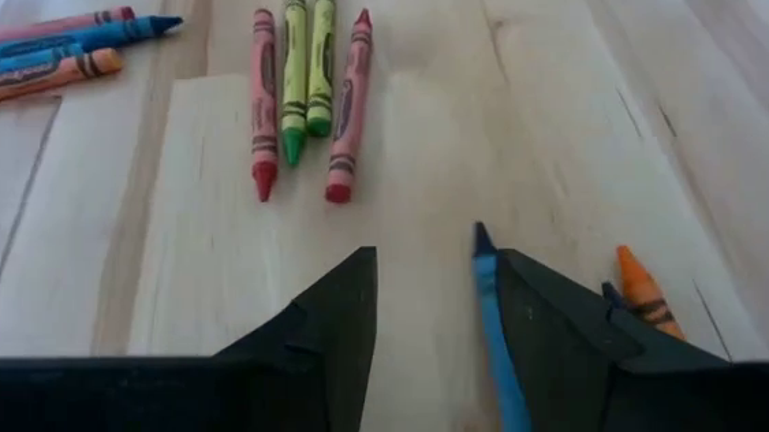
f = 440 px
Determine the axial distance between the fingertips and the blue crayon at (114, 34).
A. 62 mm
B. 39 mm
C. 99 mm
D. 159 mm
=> C
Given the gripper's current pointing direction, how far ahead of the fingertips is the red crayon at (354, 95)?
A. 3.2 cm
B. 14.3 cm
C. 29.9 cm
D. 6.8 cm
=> D
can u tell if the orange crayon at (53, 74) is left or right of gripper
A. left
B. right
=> A
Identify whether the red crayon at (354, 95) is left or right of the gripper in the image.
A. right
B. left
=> B
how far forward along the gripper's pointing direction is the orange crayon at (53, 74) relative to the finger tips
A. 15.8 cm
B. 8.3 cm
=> B
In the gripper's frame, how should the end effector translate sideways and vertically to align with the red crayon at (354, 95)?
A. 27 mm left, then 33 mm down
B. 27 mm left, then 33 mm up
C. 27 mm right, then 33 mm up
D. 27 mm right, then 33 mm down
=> B
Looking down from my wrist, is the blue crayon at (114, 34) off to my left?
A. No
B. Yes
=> B
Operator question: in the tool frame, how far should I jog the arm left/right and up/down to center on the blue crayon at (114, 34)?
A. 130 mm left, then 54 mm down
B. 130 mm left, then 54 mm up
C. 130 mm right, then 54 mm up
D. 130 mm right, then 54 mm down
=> B
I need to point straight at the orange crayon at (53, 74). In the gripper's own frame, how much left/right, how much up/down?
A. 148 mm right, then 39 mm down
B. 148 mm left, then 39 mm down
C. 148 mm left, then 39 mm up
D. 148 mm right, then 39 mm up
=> C
